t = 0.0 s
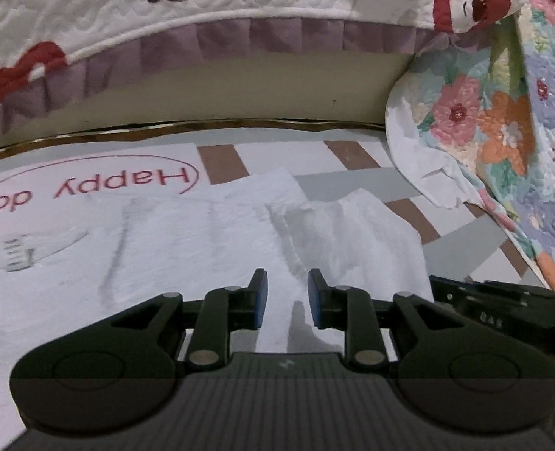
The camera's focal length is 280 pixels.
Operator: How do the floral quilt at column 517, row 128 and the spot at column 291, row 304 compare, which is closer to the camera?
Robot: spot at column 291, row 304
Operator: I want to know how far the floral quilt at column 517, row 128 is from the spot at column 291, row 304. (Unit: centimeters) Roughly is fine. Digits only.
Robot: 60
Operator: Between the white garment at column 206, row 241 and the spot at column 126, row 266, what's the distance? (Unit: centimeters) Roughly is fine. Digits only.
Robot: 7
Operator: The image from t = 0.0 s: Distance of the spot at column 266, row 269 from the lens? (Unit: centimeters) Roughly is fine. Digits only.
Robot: 23
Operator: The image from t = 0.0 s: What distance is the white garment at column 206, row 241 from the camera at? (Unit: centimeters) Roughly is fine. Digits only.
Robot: 23
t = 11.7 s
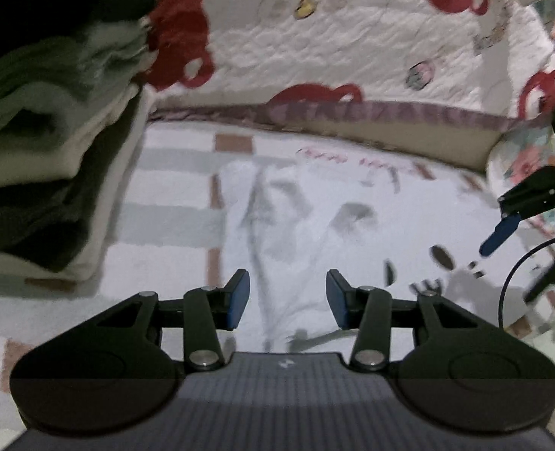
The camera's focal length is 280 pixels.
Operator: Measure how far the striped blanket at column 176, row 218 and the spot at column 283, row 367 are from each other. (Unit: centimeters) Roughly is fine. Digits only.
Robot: 29
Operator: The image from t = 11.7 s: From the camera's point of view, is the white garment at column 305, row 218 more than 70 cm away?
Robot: no
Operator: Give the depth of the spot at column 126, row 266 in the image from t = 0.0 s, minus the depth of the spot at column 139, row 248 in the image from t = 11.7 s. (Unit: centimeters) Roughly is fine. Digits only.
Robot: -9
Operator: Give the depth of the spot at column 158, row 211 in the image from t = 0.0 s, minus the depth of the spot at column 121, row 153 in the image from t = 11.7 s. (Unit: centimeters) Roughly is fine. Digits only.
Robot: -9
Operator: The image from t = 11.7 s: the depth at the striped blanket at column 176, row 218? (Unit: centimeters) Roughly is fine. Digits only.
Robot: 32
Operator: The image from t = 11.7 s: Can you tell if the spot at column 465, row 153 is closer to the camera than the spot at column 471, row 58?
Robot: no
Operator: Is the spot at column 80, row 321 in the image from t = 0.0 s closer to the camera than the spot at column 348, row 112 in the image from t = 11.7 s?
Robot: yes
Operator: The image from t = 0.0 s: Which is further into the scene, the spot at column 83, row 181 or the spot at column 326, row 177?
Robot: spot at column 326, row 177
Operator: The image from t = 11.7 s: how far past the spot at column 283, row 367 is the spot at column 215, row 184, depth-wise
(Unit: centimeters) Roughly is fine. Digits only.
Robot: 32
